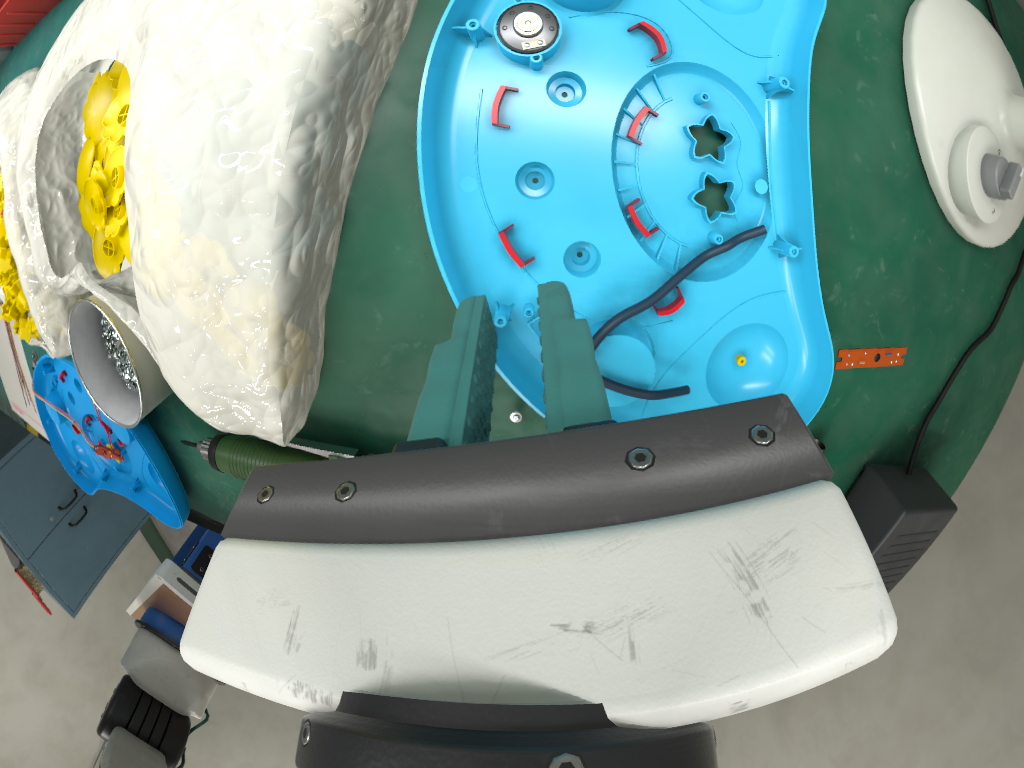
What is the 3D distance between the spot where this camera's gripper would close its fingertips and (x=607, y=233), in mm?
74

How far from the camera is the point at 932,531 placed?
211 mm

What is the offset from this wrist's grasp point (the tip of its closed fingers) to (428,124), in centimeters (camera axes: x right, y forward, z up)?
(-3.9, 0.3, 8.9)

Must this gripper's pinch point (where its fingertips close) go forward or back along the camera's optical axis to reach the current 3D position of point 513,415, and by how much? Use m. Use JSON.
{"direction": "forward", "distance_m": 0.098}

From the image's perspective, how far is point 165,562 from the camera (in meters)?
0.33

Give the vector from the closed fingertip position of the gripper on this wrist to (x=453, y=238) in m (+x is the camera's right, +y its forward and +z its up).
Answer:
(-0.031, 0.040, 0.045)

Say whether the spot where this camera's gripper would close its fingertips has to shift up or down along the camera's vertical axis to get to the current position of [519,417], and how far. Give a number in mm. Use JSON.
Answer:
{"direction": "down", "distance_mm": 47}

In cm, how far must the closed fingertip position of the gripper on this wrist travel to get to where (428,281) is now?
9.1

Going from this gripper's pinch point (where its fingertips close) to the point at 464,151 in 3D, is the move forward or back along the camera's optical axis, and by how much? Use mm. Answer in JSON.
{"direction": "forward", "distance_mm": 21}

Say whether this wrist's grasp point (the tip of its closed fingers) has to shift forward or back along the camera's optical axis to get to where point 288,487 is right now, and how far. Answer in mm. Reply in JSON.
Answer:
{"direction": "back", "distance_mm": 80}

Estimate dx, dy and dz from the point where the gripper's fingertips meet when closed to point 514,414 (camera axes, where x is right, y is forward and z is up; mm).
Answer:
(0, 98, -46)

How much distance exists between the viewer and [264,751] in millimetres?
1291

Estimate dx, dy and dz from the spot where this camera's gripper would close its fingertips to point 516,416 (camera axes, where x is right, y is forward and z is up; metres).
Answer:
(0.001, 0.097, -0.047)

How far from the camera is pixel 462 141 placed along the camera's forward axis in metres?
0.17

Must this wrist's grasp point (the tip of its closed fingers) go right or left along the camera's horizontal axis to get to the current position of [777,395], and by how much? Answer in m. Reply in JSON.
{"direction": "right", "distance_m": 0.045}

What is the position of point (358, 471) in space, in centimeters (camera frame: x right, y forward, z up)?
(-2.8, 7.0, -1.6)

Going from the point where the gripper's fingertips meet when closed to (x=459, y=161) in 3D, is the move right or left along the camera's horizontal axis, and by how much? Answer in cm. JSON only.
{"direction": "left", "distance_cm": 2.7}
